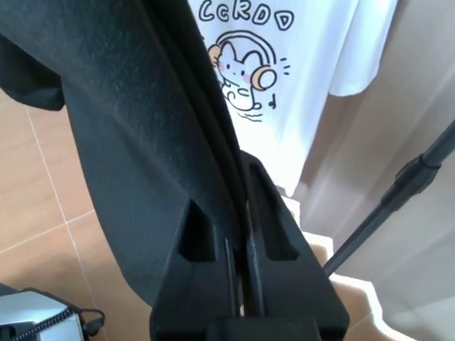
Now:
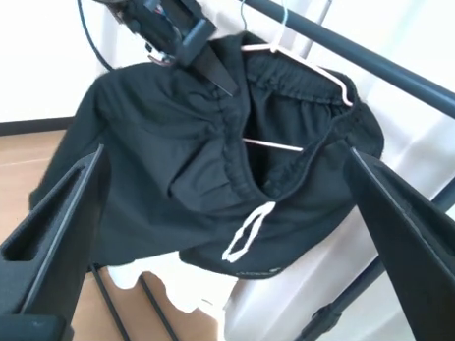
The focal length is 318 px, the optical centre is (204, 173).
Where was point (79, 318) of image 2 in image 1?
hidden
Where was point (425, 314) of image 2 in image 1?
on the gripper
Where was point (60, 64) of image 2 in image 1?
out of view
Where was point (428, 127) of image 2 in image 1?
out of view
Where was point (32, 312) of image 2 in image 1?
on the gripper
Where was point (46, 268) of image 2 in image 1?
on the gripper
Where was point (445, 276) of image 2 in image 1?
on the gripper
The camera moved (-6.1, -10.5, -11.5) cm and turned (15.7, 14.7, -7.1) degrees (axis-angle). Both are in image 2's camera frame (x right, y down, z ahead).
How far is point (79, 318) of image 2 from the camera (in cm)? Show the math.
In image 1: hidden, so can't triangulate
Depth by eye ≈ 117.0 cm
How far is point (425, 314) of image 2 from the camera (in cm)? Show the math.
In image 1: it moves with the camera, so can't triangulate
Depth by eye ≈ 9.6 cm
